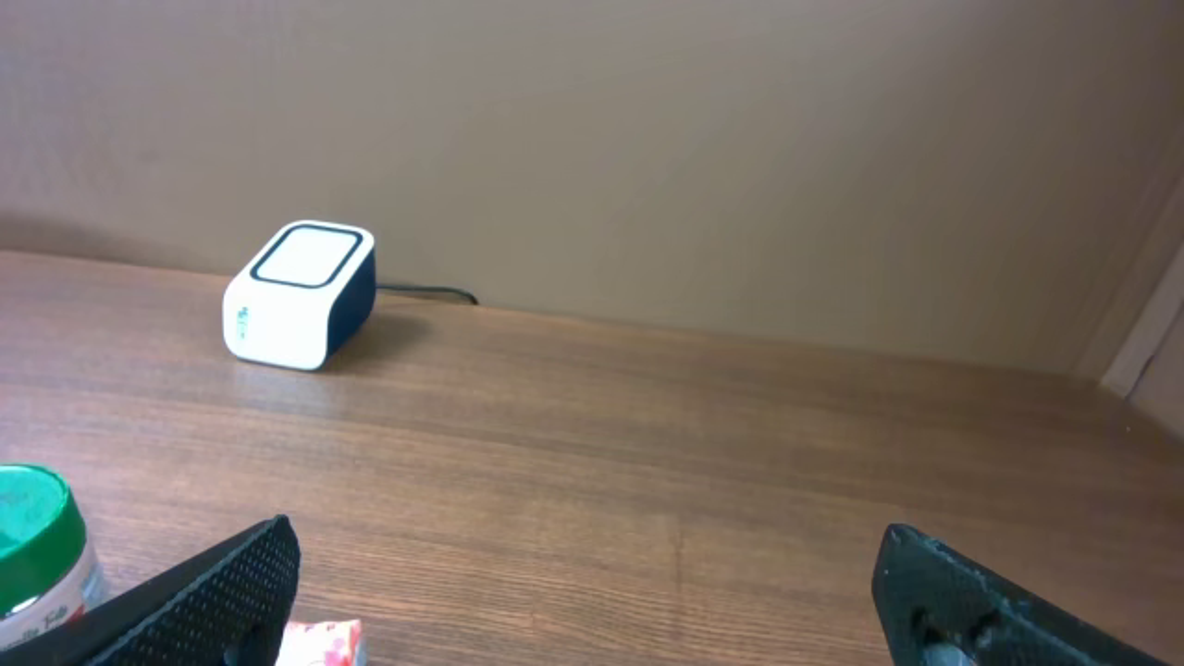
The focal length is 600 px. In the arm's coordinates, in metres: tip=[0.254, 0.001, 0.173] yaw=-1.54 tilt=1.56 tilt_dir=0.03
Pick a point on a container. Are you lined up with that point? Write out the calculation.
Container: at (50, 574)
Where the gripper would land, going straight down: below the picture
Gap right in the picture ≈ -0.183 m
Gap up in the picture ≈ 0.084 m
Picture right, in the arm's axes = (cos(yaw), sin(yaw)) = (cos(-1.54), sin(-1.54)) = (0.031, -1.000)
Picture up, in the arm's axes = (-sin(yaw), cos(yaw)) = (1.000, 0.031)
Move = gap right · picture right + gap up · picture up = -0.183 · (0.031, -1.000) + 0.084 · (1.000, 0.031) = (0.078, 0.186) m
New position = tip + move = (0.254, 0.001) + (0.078, 0.186) = (0.332, 0.187) m
Length of the move = √(0.078² + 0.186²) = 0.202 m
Lined up (within 0.02 m)? 0.202 ≥ 0.02, so no
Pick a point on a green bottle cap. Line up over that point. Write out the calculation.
Green bottle cap: at (43, 528)
Where the gripper would land, going straight down: below the picture
Gap right in the picture ≈ -0.184 m
Gap up in the picture ≈ 0.089 m
Picture right, in the arm's axes = (cos(yaw), sin(yaw)) = (cos(-1.54), sin(-1.54)) = (0.031, -1.000)
Picture up, in the arm's axes = (-sin(yaw), cos(yaw)) = (1.000, 0.031)
Move = gap right · picture right + gap up · picture up = -0.184 · (0.031, -1.000) + 0.089 · (1.000, 0.031) = (0.083, 0.187) m
New position = tip + move = (0.254, 0.001) + (0.083, 0.187) = (0.337, 0.188) m
Length of the move = √(0.083² + 0.187²) = 0.205 m
Already lined up (within 0.02 m)? 0.205 ≥ 0.02, so no
